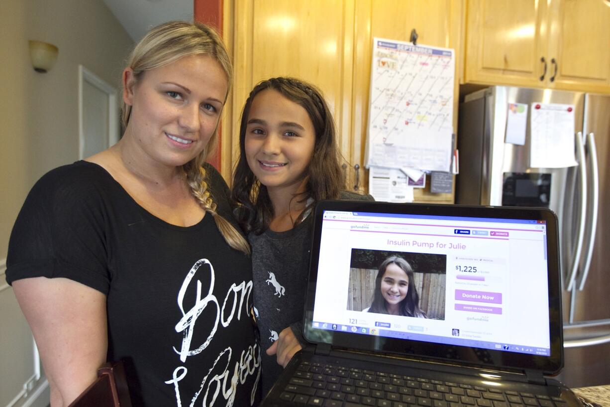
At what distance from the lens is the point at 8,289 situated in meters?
1.73

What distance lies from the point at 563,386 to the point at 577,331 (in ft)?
5.46

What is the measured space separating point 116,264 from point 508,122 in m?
1.77

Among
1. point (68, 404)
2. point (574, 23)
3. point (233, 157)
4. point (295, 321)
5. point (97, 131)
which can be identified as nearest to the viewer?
point (68, 404)

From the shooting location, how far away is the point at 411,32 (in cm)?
179

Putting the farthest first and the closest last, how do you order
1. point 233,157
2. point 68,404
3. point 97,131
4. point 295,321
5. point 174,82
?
point 97,131 → point 233,157 → point 295,321 → point 174,82 → point 68,404

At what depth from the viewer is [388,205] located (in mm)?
629

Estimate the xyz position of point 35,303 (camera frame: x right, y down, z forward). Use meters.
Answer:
(-0.37, 0.14, 0.51)

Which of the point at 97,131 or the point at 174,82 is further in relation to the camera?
the point at 97,131

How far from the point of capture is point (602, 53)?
2.00 metres

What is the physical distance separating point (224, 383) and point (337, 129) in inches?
50.4

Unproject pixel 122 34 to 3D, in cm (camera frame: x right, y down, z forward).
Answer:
(-179, -166, 365)

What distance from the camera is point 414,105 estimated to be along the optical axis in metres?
1.79

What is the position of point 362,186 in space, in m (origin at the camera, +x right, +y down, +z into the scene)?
(0.28, -0.08, 1.81)

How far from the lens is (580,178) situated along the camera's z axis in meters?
1.77

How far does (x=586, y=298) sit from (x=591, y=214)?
0.41 meters

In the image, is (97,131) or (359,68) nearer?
(359,68)

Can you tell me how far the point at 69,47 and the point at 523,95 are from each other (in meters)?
2.69

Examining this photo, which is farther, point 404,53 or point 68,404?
point 404,53

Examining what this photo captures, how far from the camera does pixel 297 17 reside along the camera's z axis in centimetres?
166

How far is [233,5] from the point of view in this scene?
1.59 metres

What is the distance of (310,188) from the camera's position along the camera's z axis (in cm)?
93

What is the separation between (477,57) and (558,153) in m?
0.61
